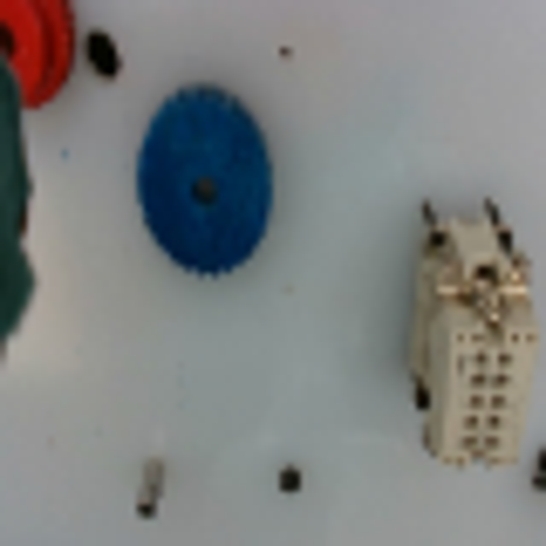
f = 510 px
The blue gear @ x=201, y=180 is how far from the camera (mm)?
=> 268
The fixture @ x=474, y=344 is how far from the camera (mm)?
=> 211
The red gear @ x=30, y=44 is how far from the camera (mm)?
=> 260
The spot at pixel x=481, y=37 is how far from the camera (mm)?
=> 233
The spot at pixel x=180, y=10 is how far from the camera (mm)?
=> 249
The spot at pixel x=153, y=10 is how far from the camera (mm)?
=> 252
